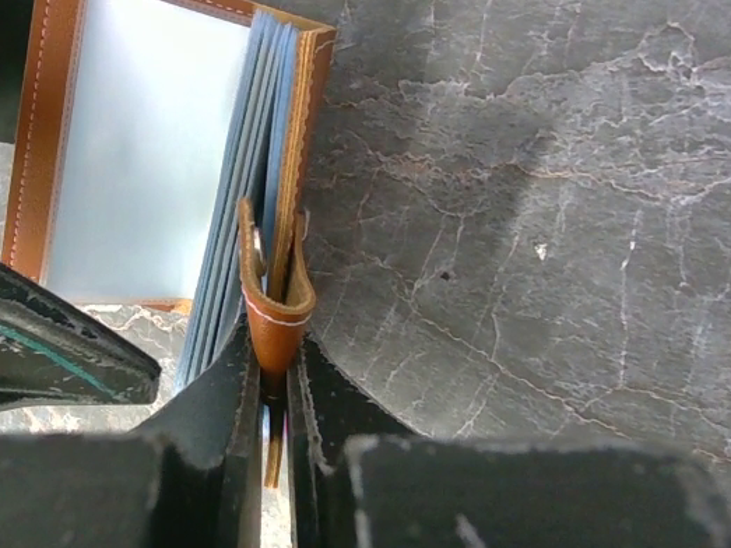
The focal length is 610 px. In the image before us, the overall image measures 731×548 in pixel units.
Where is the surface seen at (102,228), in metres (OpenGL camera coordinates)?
(-0.076, 0.013, -0.167)

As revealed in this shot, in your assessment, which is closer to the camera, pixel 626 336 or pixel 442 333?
pixel 626 336

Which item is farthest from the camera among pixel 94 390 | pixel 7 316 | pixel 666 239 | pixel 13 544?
pixel 666 239

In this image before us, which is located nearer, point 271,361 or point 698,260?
point 271,361

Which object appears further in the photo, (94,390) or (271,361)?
(94,390)

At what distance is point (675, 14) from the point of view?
0.477 ft

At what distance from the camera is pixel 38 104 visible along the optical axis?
0.153 meters

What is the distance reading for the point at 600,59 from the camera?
15.3 centimetres

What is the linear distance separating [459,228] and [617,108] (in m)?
0.047

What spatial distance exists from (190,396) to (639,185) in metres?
0.115

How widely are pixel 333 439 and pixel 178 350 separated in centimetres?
15.7

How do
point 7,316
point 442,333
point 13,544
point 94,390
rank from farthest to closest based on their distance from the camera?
point 442,333 > point 94,390 > point 7,316 > point 13,544

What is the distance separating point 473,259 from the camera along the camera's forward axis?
16.9 centimetres

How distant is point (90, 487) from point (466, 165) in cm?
14.9

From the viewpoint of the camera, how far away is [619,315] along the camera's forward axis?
0.505 ft

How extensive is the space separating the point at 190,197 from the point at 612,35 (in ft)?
0.377

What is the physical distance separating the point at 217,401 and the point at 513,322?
97 millimetres

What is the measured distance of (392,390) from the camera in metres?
0.181

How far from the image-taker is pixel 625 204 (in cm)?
15.2

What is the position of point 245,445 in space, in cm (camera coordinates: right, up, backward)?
(-1.5, -2.1, -7.2)

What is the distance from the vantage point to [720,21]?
142 millimetres

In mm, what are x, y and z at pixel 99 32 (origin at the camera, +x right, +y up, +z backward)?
(-70, 64, -150)

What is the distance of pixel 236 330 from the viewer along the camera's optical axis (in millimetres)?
127
